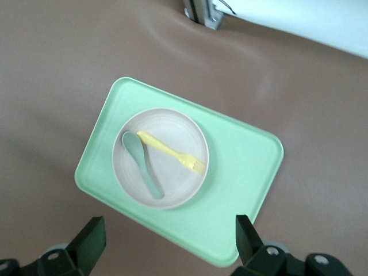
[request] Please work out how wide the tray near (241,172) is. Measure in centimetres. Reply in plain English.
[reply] The real width of the tray near (241,172) is roughly 37.7 cm.
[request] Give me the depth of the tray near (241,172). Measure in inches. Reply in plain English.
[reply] The tray near (241,172) appears at a camera distance of 16.6 in.
